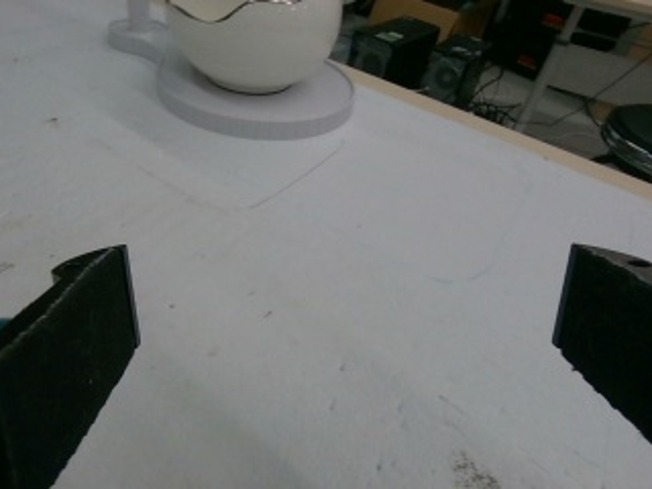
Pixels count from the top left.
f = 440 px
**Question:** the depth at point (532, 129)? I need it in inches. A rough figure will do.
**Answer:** Roughly 77 inches from the viewpoint.

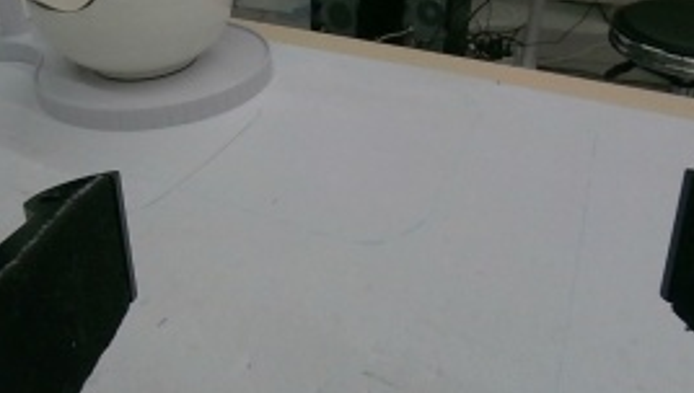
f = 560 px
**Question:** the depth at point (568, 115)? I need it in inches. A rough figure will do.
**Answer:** Roughly 14 inches from the viewpoint.

